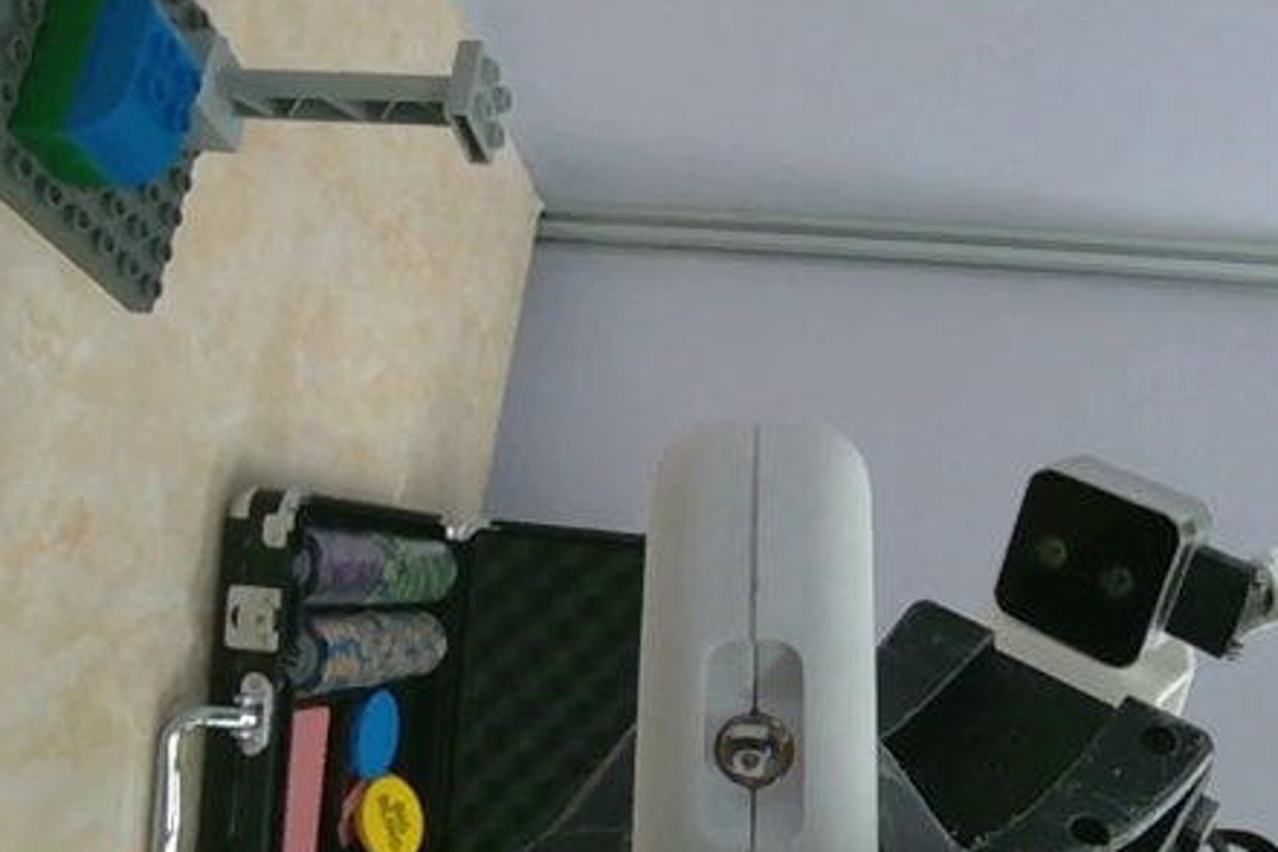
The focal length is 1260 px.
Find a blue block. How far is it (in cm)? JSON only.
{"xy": [131, 105], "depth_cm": 41.3}
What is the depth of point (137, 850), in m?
0.534
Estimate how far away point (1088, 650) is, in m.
0.311
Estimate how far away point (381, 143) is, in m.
0.706
